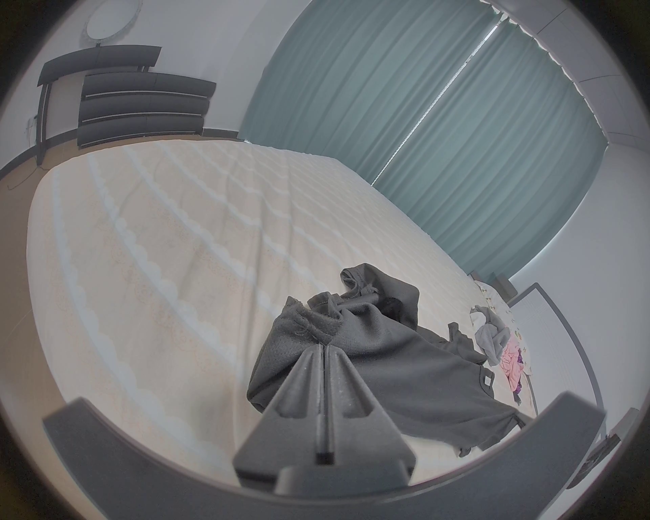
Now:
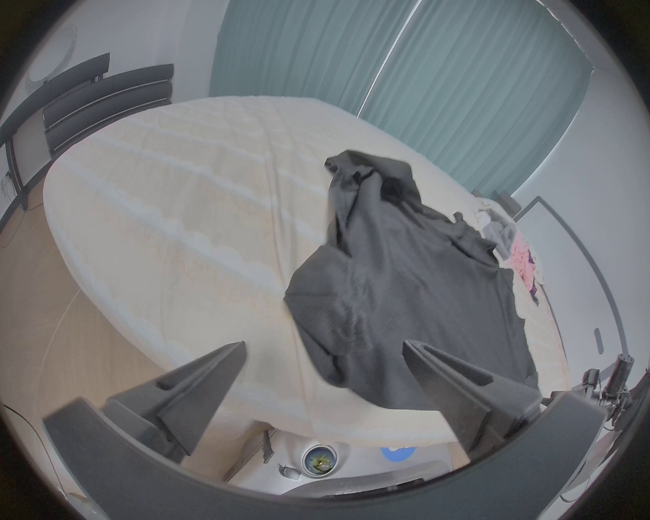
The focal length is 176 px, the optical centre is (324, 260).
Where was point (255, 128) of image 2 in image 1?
[254, 206]
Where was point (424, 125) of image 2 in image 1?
[434, 202]
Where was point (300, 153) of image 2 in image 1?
[294, 257]
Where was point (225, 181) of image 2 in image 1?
[188, 312]
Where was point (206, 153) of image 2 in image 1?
[181, 249]
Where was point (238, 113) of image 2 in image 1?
[245, 175]
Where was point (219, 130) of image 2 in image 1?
[211, 204]
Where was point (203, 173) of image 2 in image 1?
[166, 292]
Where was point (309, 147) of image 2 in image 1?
[308, 246]
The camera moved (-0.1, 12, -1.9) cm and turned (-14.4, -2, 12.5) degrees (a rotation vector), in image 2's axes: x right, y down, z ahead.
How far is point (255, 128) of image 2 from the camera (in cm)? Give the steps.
Match in image 1: (254, 206)
Lens distortion: too large to triangulate
Depth by eye ≈ 27.0 cm
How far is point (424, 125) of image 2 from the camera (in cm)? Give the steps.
Match in image 1: (434, 202)
Lens distortion: too large to triangulate
Depth by eye ≈ 110.2 cm
